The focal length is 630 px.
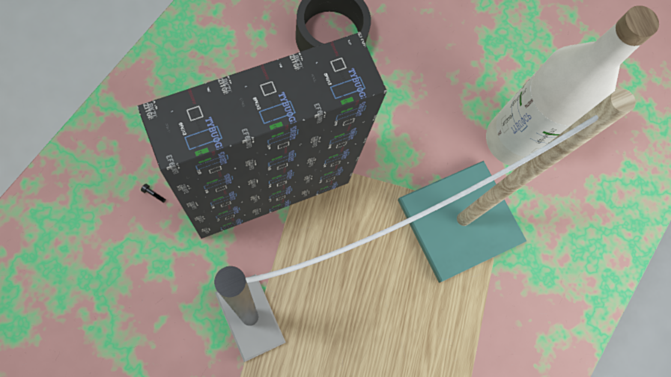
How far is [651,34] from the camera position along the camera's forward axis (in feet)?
1.768

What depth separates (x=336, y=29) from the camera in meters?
0.848

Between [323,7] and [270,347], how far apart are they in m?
0.443

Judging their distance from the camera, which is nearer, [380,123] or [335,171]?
[335,171]

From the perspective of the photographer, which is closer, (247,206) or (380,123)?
(247,206)

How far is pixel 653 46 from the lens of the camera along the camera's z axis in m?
0.888

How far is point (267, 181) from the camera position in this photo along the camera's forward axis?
0.634 metres

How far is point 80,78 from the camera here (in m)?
1.730

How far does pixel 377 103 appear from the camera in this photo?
1.775 feet

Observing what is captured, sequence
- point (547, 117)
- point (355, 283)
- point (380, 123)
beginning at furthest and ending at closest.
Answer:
point (380, 123) → point (355, 283) → point (547, 117)

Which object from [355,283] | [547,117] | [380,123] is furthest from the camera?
[380,123]

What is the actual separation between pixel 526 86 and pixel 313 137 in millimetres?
280

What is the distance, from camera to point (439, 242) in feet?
2.521

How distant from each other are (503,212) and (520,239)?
0.129ft

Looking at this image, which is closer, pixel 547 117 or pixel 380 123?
pixel 547 117

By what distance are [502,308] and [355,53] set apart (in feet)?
1.320

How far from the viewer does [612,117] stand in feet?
1.411

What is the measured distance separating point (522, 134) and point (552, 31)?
22.8cm

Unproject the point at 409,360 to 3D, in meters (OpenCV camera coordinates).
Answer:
(0.087, 0.203, 0.743)

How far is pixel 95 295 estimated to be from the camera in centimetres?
72.9

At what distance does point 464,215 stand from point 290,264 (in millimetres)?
216

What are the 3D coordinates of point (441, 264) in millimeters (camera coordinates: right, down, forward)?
(128, 92, 762)

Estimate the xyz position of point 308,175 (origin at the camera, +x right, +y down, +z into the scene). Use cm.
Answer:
(-2.9, -1.4, 67.7)
